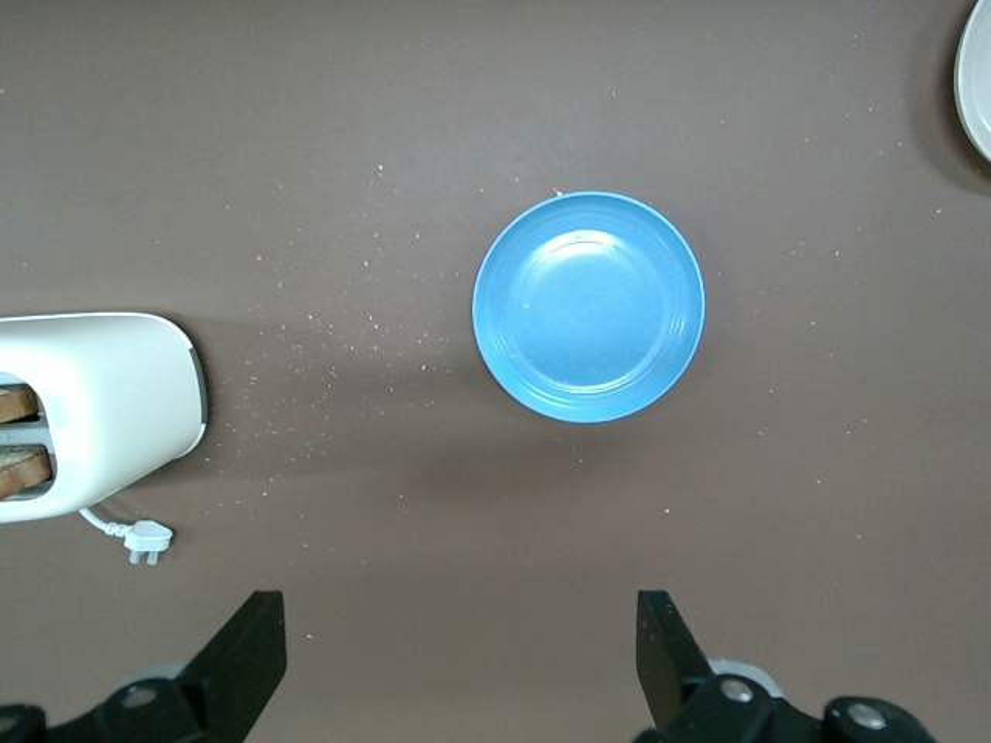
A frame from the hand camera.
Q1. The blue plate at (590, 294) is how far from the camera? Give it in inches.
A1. About 20.8 in from the camera.

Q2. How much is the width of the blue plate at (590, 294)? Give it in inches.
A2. Somewhere near 7.8 in.

